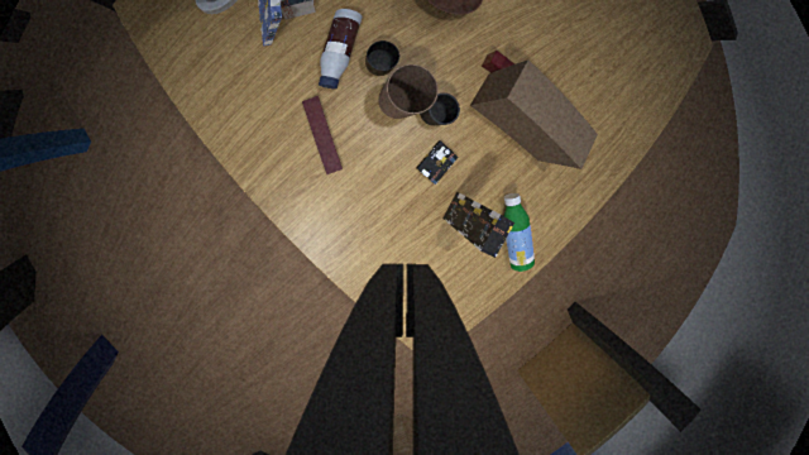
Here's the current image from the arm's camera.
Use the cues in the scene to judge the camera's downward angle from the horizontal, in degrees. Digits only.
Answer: 69
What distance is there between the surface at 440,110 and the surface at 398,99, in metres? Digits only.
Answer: 0.072
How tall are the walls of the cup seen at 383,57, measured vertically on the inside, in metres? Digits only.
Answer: 0.041
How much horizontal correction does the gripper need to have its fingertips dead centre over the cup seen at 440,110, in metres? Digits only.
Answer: 0.154
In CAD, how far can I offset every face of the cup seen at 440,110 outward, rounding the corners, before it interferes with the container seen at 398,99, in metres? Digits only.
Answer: 0.006
